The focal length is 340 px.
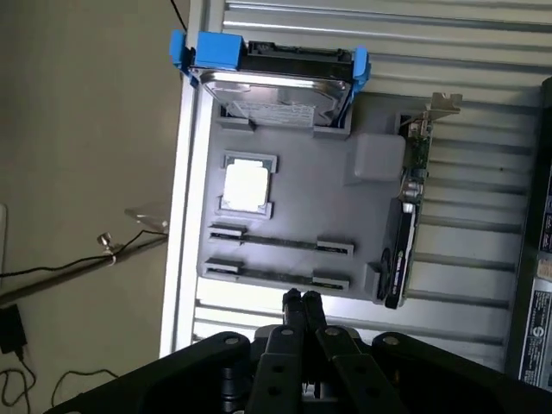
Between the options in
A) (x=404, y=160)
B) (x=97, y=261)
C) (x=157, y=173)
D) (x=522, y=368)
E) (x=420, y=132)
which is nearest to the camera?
(x=420, y=132)

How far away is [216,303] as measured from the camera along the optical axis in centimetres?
37.2

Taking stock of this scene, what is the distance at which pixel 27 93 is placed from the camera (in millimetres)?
1263

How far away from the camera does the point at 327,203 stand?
1.134ft

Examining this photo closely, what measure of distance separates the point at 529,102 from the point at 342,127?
0.190 meters

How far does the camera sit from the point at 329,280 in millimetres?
332

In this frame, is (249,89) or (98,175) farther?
(98,175)

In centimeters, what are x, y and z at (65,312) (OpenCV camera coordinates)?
(-79.5, 38.6, 127.5)

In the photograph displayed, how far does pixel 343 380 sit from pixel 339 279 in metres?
0.257

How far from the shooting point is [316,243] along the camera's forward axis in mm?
348

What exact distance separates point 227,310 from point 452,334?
23.8cm

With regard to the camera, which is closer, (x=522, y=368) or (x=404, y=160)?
(x=404, y=160)

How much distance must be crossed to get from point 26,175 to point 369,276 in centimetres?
141.9

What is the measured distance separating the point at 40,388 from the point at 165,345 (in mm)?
1327

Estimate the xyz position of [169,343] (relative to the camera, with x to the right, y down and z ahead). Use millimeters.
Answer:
(-118, 148, 375)

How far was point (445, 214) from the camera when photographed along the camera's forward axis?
13.60 inches

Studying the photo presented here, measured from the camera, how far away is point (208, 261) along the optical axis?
0.346m

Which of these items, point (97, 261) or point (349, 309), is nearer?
point (349, 309)

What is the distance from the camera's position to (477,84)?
334mm

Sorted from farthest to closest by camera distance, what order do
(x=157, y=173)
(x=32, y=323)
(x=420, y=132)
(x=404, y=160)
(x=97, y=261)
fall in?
1. (x=32, y=323)
2. (x=157, y=173)
3. (x=97, y=261)
4. (x=404, y=160)
5. (x=420, y=132)

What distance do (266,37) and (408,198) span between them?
0.222 metres

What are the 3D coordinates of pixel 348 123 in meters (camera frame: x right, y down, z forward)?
(0.066, -0.078, 0.305)

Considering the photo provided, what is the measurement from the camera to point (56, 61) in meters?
1.242
